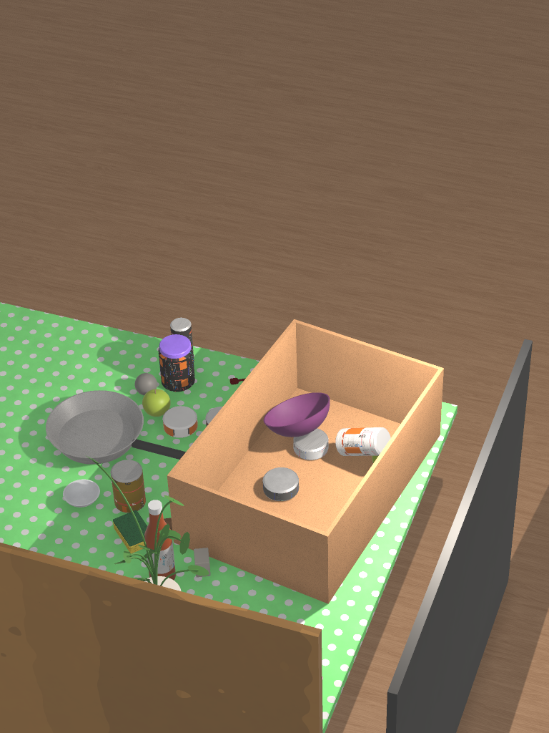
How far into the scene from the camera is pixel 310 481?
12.922ft

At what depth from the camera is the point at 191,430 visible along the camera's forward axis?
405.9 centimetres

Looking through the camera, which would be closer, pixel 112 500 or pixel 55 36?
pixel 112 500

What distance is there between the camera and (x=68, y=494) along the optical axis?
154.19 inches

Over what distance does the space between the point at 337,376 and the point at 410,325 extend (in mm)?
1262

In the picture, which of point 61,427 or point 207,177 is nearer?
point 61,427

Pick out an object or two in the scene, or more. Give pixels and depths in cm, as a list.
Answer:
- sponge [130,530]: 379.9 cm
- ball [145,383]: 414.5 cm

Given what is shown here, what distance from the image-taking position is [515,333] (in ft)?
17.27

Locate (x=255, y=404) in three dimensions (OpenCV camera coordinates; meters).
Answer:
(-0.045, 0.090, 3.970)

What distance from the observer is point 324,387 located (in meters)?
4.13

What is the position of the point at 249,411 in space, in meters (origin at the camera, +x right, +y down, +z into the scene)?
(-0.059, 0.108, 3.953)

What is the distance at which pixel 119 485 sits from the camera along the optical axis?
12.537 feet

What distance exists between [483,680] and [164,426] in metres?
1.06

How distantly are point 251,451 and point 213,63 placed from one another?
9.430 feet

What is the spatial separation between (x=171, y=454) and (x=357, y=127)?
254.0cm

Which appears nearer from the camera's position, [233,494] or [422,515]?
[233,494]

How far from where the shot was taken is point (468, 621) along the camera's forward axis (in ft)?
12.82

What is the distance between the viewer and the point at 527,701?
419.7 cm
